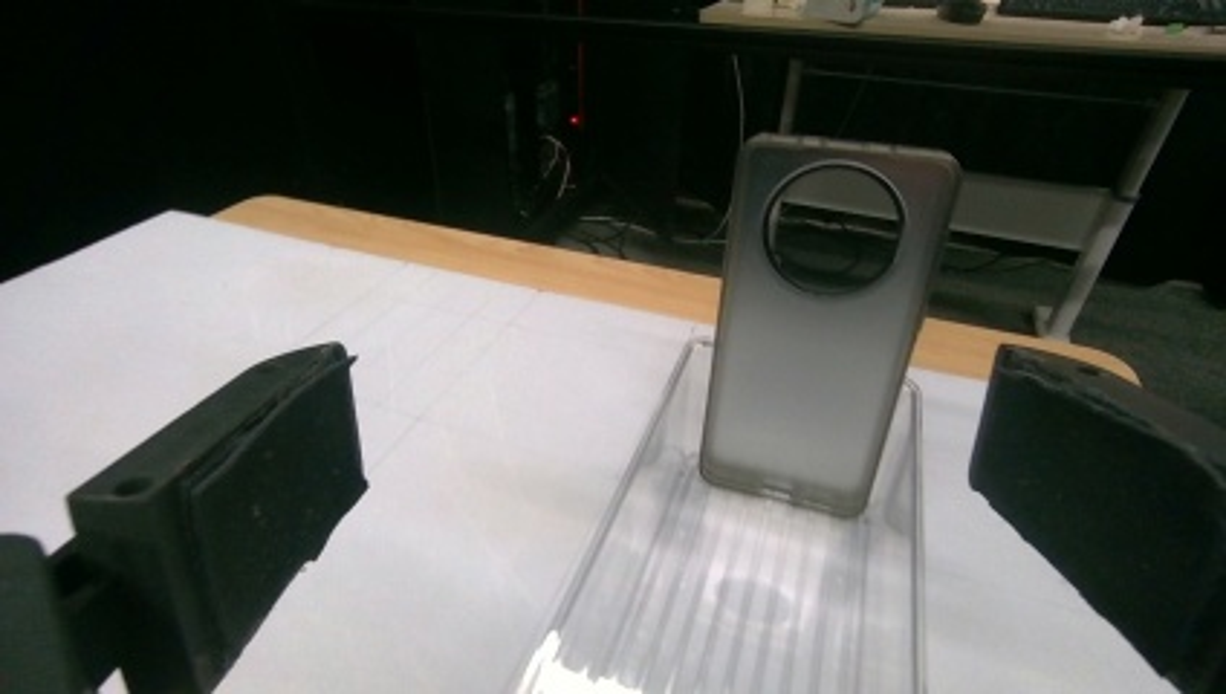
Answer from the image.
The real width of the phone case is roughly 7.9 centimetres.
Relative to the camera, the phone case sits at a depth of 26.0 centimetres.
